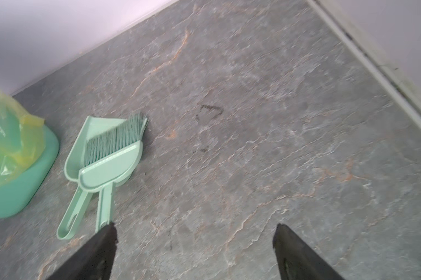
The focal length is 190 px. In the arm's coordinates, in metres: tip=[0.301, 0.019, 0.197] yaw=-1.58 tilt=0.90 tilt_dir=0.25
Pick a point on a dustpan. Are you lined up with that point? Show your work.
Dustpan: at (78, 147)
Spot straight below the gripper: (234, 219)
Gap right in the image ≈ -0.290 m
Gap up in the image ≈ 0.120 m
Image right, in the arm's axes = (cos(yaw), sin(yaw)) = (cos(-1.58), sin(-1.58)) = (-0.009, -1.000)
Image up, in the arm's axes = (-sin(yaw), cos(yaw)) = (1.000, -0.009)
Move = gap right × image right + gap up × image up = -0.290 × (-0.009, -1.000) + 0.120 × (1.000, -0.009) = (0.123, 0.289) m
Target = tip + move = (0.301, 0.019) + (0.123, 0.289) = (0.424, 0.308) m
Length of the move = √(0.123² + 0.289²) = 0.314 m
Lined up (within 0.02 m)? 0.314 ≥ 0.02, so no
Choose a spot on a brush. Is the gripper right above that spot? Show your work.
Brush: at (110, 170)
Spot straight below the gripper: (234, 219)
Gap right in the image ≈ -0.191 m
Gap up in the image ≈ 0.069 m
Image right, in the arm's axes = (cos(yaw), sin(yaw)) = (cos(-1.58), sin(-1.58)) = (-0.009, -1.000)
Image up, in the arm's axes = (-sin(yaw), cos(yaw)) = (1.000, -0.009)
Move = gap right × image right + gap up × image up = -0.191 × (-0.009, -1.000) + 0.069 × (1.000, -0.009) = (0.071, 0.190) m
Target = tip + move = (0.301, 0.019) + (0.071, 0.190) = (0.372, 0.209) m
Length of the move = √(0.071² + 0.190²) = 0.203 m
Lined up (within 0.02 m)? 0.203 ≥ 0.02, so no
